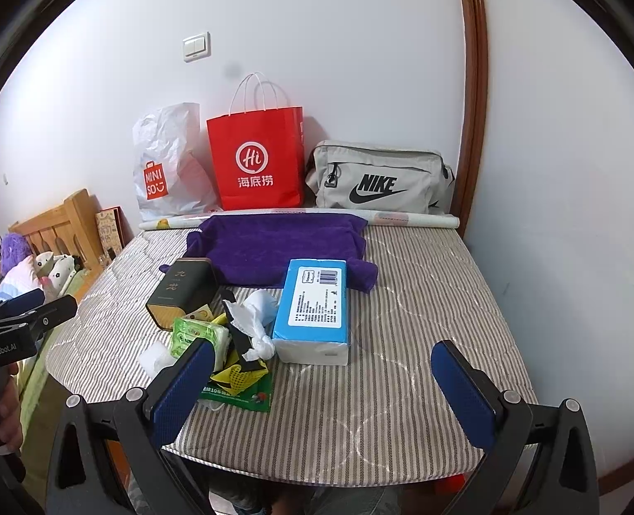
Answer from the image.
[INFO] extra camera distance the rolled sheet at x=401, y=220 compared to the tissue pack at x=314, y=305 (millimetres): 263
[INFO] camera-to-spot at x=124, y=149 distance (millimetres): 675
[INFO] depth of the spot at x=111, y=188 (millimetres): 759
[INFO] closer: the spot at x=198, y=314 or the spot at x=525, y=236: spot at x=198, y=314
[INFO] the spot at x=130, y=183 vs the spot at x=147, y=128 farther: spot at x=130, y=183
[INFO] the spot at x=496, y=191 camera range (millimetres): 547
